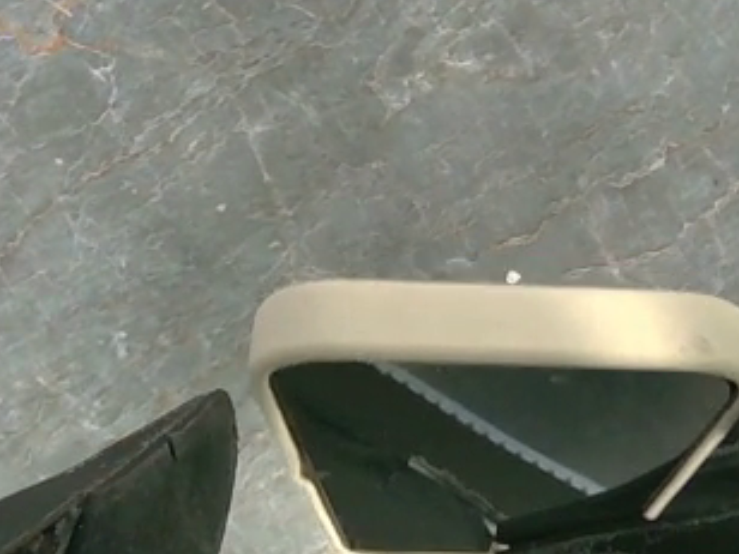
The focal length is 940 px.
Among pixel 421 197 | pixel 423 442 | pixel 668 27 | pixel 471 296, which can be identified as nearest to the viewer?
pixel 471 296

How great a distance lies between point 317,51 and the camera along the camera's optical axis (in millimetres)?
414

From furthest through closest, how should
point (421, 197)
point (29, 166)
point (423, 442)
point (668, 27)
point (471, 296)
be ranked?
point (668, 27)
point (421, 197)
point (29, 166)
point (423, 442)
point (471, 296)

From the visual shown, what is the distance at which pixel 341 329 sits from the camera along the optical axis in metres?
0.132

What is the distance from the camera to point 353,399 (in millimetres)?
148

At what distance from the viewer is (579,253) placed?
45.1cm

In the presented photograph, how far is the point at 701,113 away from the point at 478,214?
14.2 cm

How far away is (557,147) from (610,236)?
51mm

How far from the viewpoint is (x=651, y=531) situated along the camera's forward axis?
202 mm

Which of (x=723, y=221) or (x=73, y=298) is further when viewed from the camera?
(x=723, y=221)

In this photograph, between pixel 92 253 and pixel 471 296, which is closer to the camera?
pixel 471 296

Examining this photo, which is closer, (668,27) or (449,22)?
(449,22)

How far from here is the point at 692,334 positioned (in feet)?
0.417

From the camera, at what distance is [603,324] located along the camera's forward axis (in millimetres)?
127

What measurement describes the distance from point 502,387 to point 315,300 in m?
0.030

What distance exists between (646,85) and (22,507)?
422 mm

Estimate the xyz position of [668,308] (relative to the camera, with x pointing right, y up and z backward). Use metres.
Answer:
(0.042, -0.004, -0.128)

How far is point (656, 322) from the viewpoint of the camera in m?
0.127

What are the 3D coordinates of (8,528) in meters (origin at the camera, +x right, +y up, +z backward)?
(-0.035, -0.025, -0.098)

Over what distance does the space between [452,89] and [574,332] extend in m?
0.320

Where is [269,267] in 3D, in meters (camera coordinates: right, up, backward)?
(-0.040, 0.004, -0.404)

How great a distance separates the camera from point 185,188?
395mm

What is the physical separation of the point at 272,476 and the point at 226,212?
111mm
